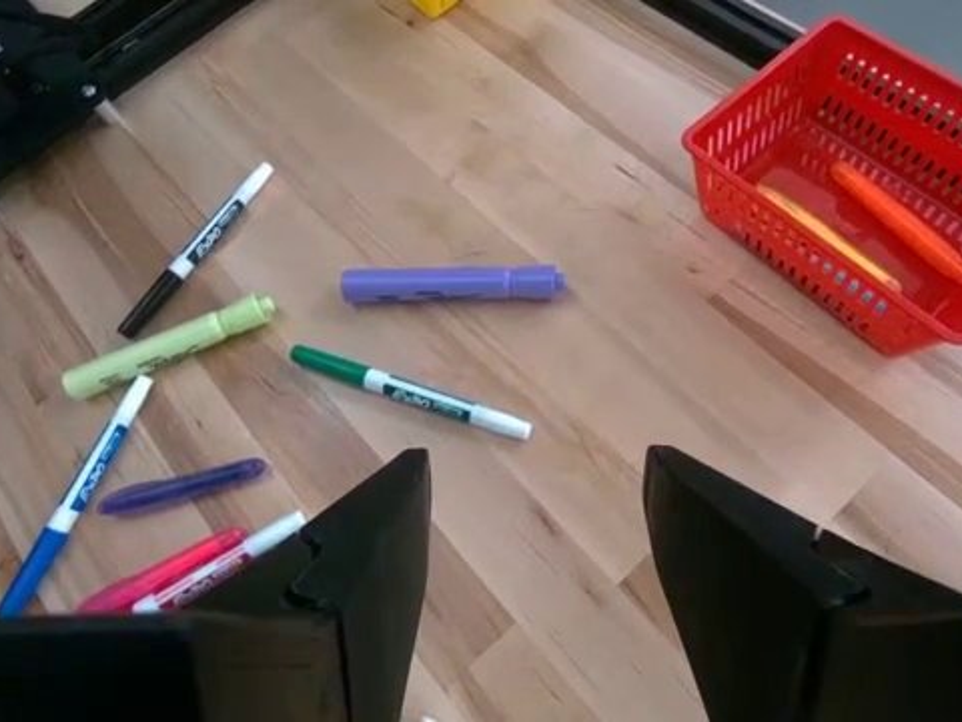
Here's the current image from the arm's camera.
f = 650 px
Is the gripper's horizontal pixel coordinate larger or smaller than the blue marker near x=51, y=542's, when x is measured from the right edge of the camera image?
smaller
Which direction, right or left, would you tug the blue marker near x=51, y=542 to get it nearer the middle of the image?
right
